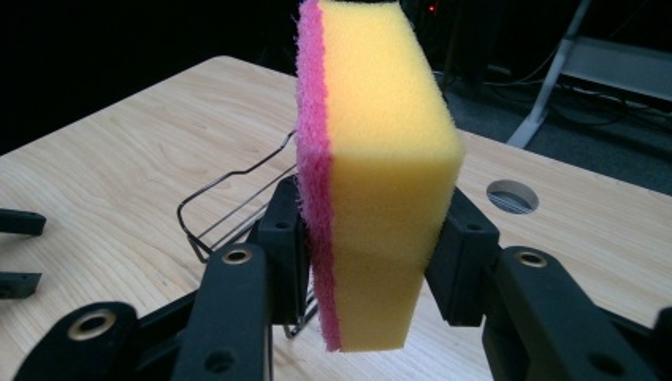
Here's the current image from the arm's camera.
Q1. Of the two, the sponge at (373, 167) and the spot at pixel (165, 199), which is closest to the camera?
A1. the sponge at (373, 167)

Q2. depth from camera for the spot at pixel (528, 91)
[cm]
A2. approximately 179.2 cm

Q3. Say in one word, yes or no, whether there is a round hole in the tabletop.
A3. Yes

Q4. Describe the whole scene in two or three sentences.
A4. A black gripper holds a yellow sponge with a pink scrubbing layer above a light wood-grain table. A dark wire rack sits on the table behind it, and the table has a round hole on the right. The background is dark, with a grey metal leg and some cables on the floor.

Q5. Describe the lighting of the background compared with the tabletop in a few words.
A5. Dark background, brighter tabletop

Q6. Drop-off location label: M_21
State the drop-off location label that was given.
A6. M_21

Q7. Give me the depth of the rack at (238, 197). [cm]
A7. approximately 36.7 cm

Q8. How far off is the spot at pixel (241, 94) from whoever took this picture? [cm]
A8. approximately 53.0 cm

